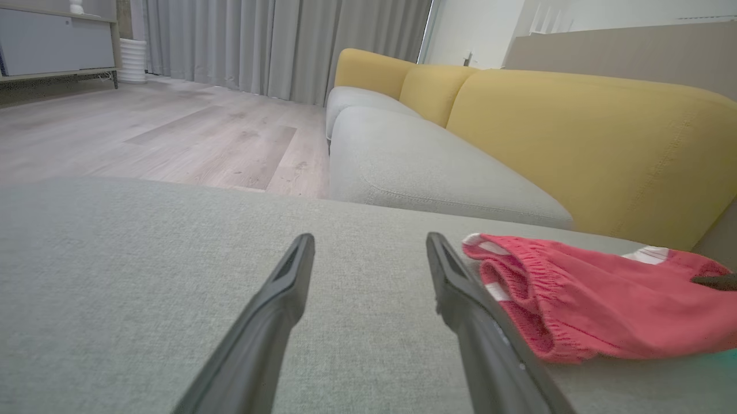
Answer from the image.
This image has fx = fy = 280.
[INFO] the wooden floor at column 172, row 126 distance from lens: 163.6 centimeters
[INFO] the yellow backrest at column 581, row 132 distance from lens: 74.1 centimeters
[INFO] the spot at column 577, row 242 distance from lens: 41.4 centimeters
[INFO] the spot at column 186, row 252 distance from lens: 22.2 centimeters
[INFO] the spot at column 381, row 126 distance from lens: 99.3 centimeters
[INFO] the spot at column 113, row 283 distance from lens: 18.2 centimeters
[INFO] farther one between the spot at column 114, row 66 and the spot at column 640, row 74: the spot at column 114, row 66
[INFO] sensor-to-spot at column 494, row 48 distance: 177.3 centimeters
